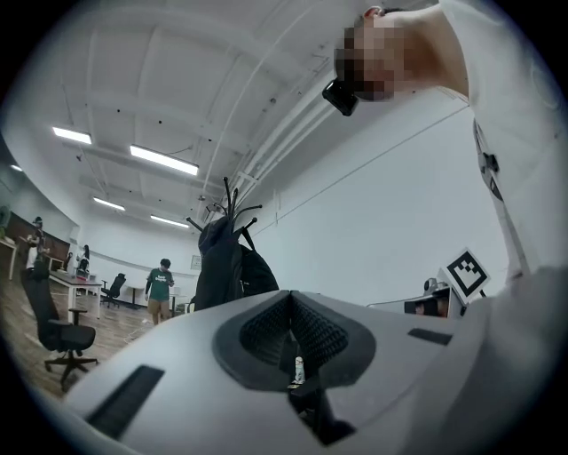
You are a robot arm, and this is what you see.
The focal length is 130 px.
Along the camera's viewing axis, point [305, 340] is 75 millimetres out.
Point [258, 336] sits 64 millimetres from the camera.
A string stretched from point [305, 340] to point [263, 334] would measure 32 millimetres.
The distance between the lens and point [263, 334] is 67 millimetres.
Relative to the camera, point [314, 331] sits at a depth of 69 millimetres.
